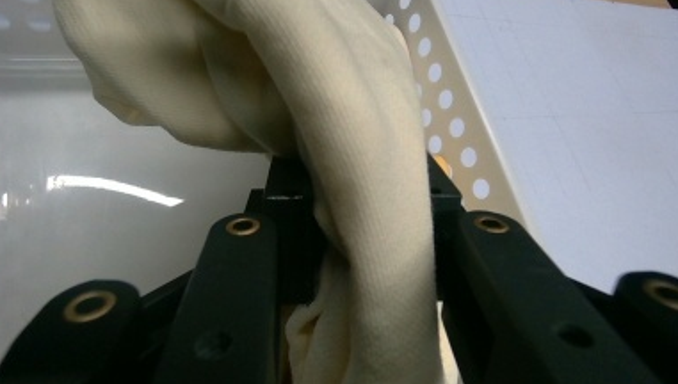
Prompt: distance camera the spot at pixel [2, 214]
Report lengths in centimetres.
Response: Estimated at 15.3 cm.

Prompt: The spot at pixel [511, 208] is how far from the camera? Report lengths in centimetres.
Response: Maybe 15.6 cm.

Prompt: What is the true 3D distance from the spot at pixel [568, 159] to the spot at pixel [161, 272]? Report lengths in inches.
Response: Best guess: 12.2 in.

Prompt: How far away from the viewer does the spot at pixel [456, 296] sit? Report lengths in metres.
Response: Depth: 0.080 m.

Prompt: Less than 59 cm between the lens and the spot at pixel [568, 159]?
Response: Yes.

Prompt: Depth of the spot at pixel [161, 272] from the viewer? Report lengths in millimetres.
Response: 169 mm, roughly.

